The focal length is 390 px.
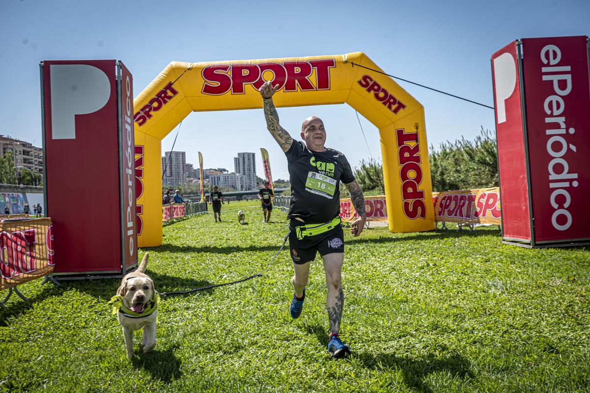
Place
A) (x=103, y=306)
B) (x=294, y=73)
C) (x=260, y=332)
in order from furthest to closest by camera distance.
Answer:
1. (x=294, y=73)
2. (x=103, y=306)
3. (x=260, y=332)

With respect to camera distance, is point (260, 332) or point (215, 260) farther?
point (215, 260)

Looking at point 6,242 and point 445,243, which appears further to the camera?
point 445,243

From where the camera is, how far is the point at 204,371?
3.41 meters

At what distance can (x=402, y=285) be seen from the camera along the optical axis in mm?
6163

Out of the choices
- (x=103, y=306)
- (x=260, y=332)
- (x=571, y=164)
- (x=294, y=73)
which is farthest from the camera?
(x=294, y=73)

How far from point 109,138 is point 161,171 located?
4.58 metres

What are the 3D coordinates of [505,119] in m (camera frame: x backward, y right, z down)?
(-9.09, 4.89, -1.80)

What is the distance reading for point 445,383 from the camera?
9.68 ft

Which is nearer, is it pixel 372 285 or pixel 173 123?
pixel 372 285

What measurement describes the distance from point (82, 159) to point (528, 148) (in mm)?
9100

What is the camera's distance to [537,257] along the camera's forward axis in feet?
24.2

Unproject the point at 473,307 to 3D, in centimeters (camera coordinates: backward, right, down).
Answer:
(-478, 218, 136)

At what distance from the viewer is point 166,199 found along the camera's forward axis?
27122 millimetres

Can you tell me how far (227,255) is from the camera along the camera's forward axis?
32.5 ft

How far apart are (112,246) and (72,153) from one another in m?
1.90

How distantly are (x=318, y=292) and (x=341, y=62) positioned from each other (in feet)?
26.1

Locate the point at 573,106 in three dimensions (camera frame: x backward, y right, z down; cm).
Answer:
(-842, 601, -194)

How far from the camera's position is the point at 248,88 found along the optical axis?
11.6m

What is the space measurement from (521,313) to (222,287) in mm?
4262

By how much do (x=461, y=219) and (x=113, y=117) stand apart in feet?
33.2

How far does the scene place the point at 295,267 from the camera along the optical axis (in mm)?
4157

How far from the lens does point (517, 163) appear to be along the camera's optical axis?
8.71 metres
